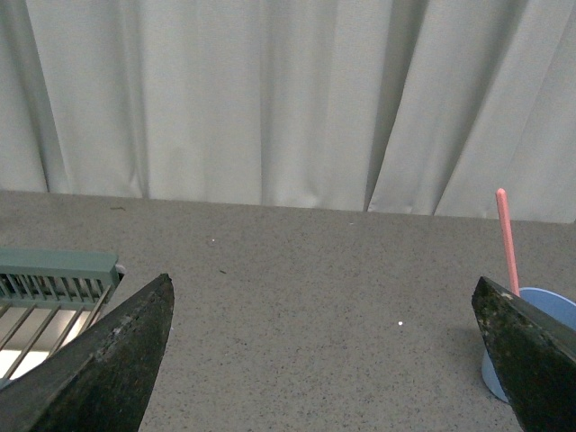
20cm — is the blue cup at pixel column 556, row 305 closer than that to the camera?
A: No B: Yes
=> A: No
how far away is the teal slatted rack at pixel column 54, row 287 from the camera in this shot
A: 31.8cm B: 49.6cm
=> B: 49.6cm
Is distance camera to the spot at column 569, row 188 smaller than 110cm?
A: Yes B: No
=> A: Yes
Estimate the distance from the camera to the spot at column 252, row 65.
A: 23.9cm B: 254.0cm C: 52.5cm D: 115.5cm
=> C: 52.5cm
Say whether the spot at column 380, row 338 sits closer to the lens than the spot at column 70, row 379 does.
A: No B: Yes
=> A: No
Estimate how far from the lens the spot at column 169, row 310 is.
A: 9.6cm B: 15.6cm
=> A: 9.6cm
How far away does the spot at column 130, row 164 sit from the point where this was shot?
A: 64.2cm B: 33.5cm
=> A: 64.2cm
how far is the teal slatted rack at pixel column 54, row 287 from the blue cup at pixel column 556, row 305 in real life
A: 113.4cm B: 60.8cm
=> B: 60.8cm
